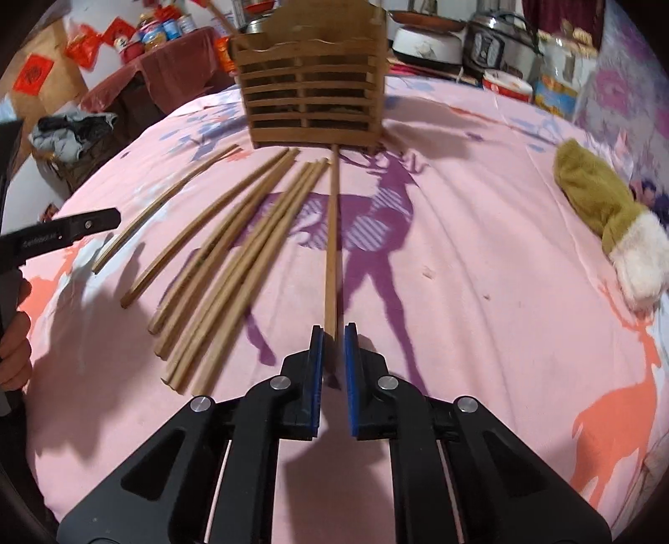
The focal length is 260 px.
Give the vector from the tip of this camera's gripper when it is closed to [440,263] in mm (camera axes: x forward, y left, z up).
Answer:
(17, -63, 39)

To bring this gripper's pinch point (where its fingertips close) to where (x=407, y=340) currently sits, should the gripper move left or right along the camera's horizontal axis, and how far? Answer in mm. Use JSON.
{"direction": "right", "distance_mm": 35}

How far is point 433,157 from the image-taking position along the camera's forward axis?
0.723 feet

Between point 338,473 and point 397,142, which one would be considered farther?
point 397,142

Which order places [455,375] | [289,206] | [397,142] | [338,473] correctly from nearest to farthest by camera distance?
[338,473] → [455,375] → [289,206] → [397,142]

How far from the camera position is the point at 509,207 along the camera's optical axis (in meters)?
0.175

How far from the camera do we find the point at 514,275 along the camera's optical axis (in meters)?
0.137

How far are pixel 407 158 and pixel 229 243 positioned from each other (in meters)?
0.172

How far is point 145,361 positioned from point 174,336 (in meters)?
0.028

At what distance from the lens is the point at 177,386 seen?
4.29 inches

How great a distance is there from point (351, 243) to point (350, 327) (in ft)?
0.204

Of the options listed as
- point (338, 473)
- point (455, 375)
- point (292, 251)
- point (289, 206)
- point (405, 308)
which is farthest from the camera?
point (289, 206)

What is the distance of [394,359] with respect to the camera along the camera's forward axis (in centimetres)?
11.7

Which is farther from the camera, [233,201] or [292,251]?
[233,201]

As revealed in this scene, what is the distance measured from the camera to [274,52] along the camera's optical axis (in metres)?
0.171

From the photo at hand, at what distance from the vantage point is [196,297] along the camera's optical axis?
5.71 inches

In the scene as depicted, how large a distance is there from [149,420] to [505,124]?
0.524m

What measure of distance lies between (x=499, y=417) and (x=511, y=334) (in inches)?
1.86

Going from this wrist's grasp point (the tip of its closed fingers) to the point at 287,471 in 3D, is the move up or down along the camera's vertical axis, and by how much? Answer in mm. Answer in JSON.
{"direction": "down", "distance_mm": 54}

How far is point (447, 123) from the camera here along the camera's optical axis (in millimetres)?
277

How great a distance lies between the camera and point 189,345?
0.124 m

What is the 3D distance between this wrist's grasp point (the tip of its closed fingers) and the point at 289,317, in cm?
2.8

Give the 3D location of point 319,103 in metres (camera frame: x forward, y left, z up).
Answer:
(0.208, 0.015, 0.155)

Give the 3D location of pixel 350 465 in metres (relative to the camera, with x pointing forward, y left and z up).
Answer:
(0.088, -0.007, -0.086)

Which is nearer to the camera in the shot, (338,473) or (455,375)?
(338,473)

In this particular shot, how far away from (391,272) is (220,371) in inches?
4.30

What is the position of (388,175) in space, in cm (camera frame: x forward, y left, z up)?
(20.4, -4.5, 7.7)
